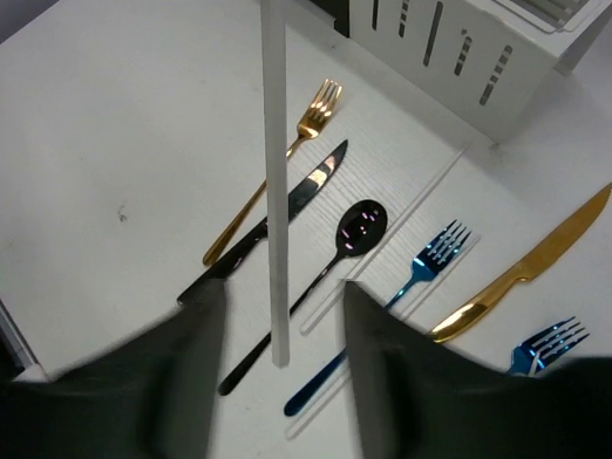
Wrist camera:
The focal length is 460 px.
In this image, the depth of the gold fork seen at (311, 116) is roughly 44.9 centimetres.
Of the black knife seen at (317, 175) and the white caddy seen at (498, 28), the camera is farther from the black knife.
From where the picture was taken, the blue fork seen at (440, 245) is about 40.0 centimetres away.
The z-distance from the camera to point (197, 120) is 46.2 centimetres.
distance from the gold fork seen at (311, 116) to the gold knife seen at (535, 261) is roughly 23.7 centimetres
The distance from the camera to the gold knife seen at (535, 261) is 39.3 centimetres.
